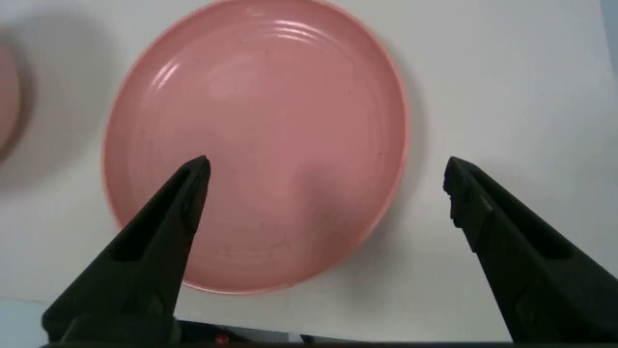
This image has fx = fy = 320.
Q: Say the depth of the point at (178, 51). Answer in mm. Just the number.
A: 194
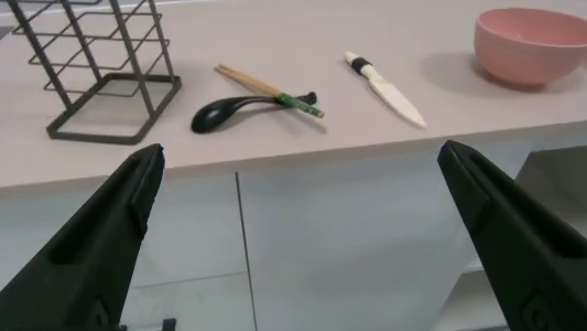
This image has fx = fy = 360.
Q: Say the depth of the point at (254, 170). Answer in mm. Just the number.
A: 394
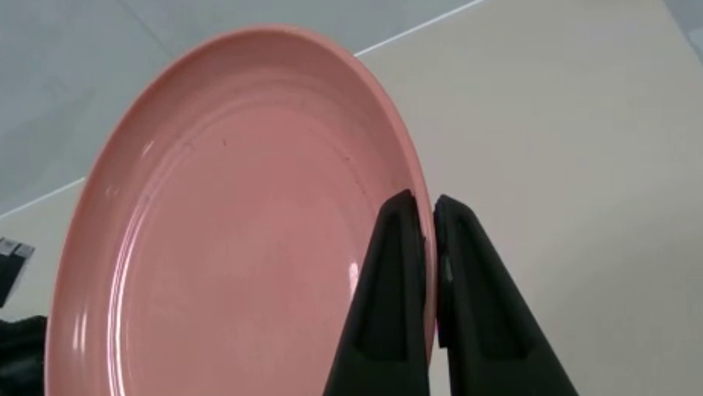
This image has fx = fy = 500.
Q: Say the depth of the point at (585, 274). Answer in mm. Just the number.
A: 324
